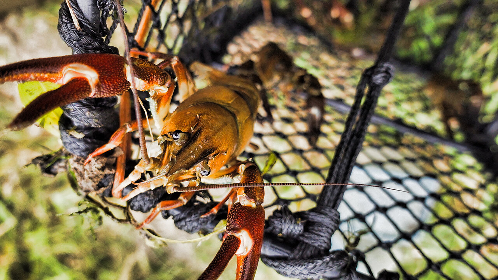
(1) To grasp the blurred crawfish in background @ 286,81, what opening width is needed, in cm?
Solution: ~4.1 centimeters
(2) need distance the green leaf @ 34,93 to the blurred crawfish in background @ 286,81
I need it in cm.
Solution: ~16.6 centimeters
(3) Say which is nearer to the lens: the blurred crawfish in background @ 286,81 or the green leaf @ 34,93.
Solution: the green leaf
